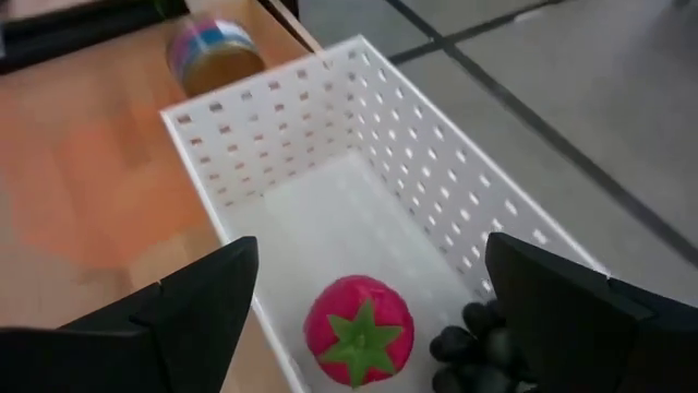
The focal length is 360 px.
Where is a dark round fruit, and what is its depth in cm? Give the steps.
Pixel: (478, 318)
Endpoints: (468, 328), (487, 309)
Size in pixels = sqrt((487 - 468)**2 + (328 - 309)**2) = 27 px
Real size ~ 1.6 cm
Distance = focal length * real size / size in pixels = 360 * 1.6 / 27 = 21.3 cm
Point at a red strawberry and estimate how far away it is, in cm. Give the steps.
Pixel: (360, 325)
Endpoints: (313, 353), (406, 307)
Size in pixels = sqrt((406 - 313)**2 + (353 - 307)**2) = 104 px
Real size ~ 5.7 cm
Distance = focal length * real size / size in pixels = 360 * 5.7 / 104 = 19.7 cm
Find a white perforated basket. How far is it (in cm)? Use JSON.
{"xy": [338, 170], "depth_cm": 32.7}
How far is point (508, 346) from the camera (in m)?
0.187
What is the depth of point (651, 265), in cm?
117.1
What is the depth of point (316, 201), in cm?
31.0
